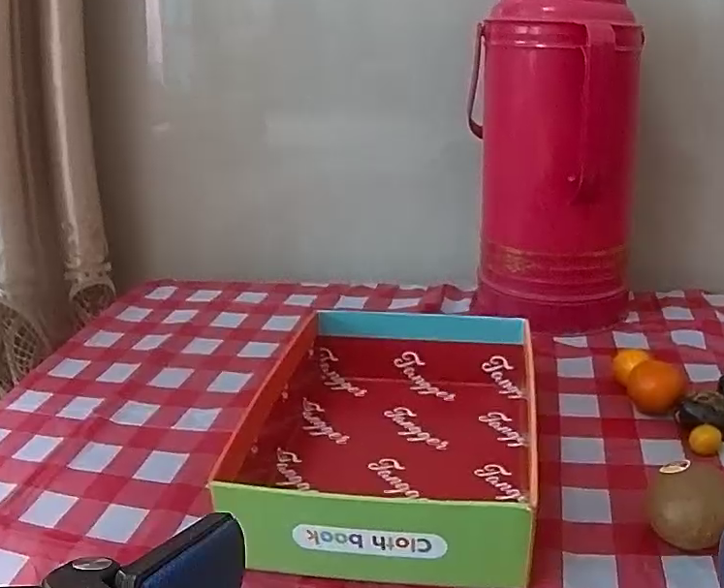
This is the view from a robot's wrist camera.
Q1. Which one is closer to the lens, the surface at 546,302 or the surface at 82,521, in this image?
A1. surface at 82,521

Q2. With the surface at 581,401 as zero, what's the depth of the surface at 127,264 in centimeters?
A2. 36.8

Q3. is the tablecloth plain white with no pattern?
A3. No, it's checkered.

Q4. What's the camera depth reading for the surface at 522,396 in centimeters?
A4. 53.3

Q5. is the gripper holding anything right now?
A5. No, the gripper doesn't appear to be holding anything.

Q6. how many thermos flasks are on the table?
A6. There is one thermos flask.

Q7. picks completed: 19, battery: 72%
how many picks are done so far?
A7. 19 picks

